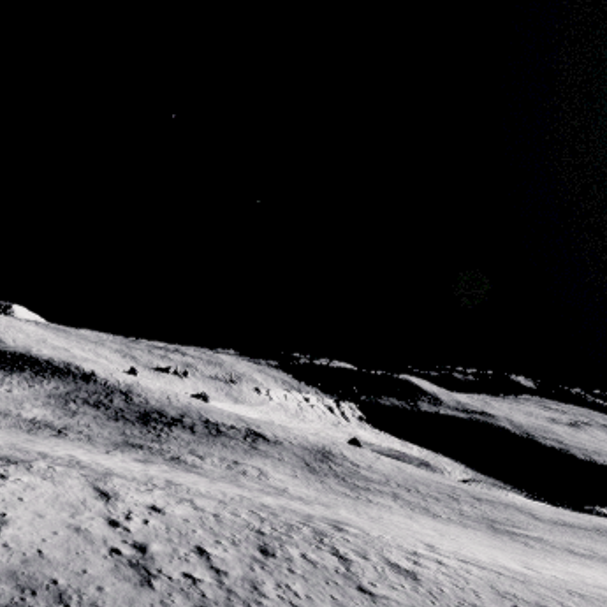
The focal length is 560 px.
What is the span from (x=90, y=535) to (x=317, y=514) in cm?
1429

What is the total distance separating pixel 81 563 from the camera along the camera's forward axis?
44.8ft

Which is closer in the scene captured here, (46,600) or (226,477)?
(46,600)

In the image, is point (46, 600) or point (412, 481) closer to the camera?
point (46, 600)

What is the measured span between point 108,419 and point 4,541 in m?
54.2

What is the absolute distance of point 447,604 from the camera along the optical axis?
15.3m

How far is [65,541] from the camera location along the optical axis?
14.9m

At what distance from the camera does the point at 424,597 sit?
1552cm

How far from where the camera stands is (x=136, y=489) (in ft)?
73.0

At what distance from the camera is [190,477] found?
37.3m

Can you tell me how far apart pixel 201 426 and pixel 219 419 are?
714cm

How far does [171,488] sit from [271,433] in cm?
4688

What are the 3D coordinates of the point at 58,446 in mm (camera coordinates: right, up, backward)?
(-17984, -11134, -43453)

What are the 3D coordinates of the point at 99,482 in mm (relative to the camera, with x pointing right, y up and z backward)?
(-7740, -7165, -22180)

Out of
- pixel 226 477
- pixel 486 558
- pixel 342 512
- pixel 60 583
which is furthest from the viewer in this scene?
pixel 226 477

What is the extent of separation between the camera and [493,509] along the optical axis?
50.7 meters

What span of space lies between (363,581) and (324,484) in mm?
35230

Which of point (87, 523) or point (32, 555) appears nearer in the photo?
point (32, 555)

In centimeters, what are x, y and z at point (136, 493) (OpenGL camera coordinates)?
(-620, -741, -2156)

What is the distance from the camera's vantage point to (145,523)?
57.6ft

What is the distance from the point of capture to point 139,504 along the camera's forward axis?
19.9 metres

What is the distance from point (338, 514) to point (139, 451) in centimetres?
2456

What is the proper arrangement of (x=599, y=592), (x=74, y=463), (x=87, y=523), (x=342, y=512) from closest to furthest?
(x=87, y=523)
(x=599, y=592)
(x=74, y=463)
(x=342, y=512)
